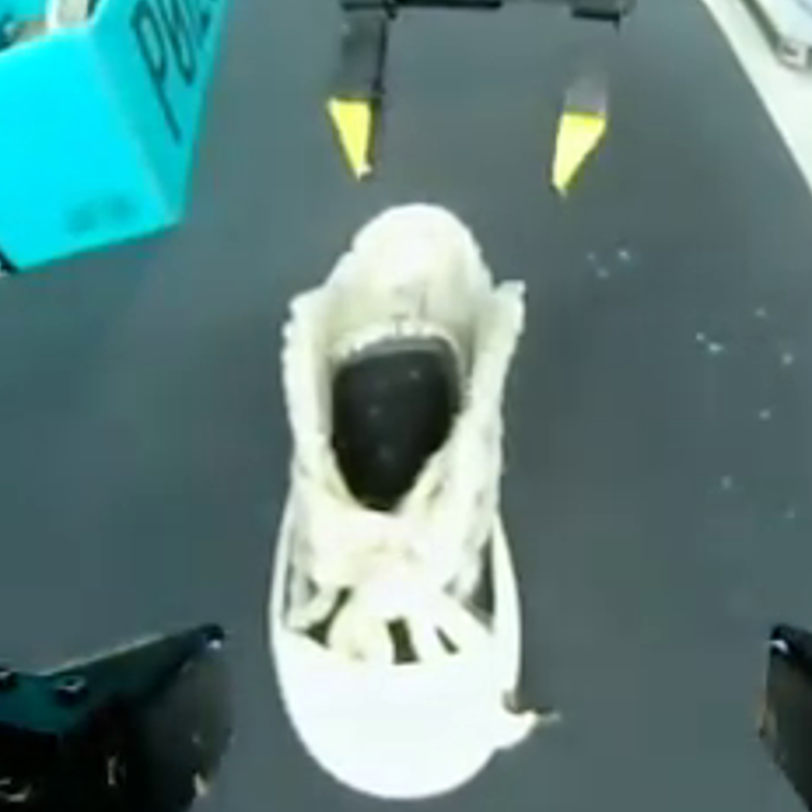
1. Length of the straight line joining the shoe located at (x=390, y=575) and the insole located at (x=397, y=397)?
0.069 m
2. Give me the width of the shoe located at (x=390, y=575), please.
0.073 m
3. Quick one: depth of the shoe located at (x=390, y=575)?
0.238 m
